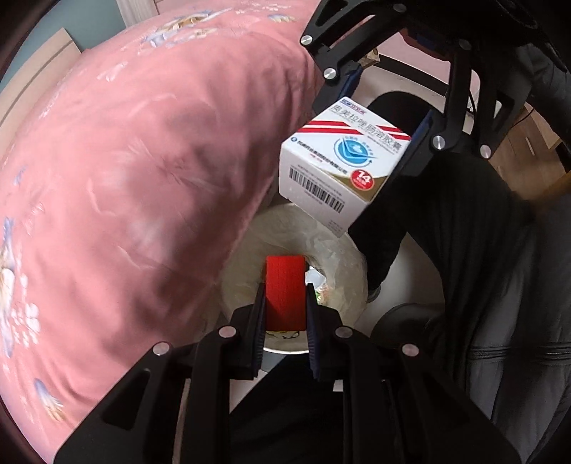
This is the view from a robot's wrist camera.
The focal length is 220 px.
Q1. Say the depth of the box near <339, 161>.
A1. roughly 8.2cm

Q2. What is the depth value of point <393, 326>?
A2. roughly 48.7cm

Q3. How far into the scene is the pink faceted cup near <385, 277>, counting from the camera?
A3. I can't see the pink faceted cup here.

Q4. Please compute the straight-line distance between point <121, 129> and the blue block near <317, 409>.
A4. I don't see the blue block anywhere in the frame.

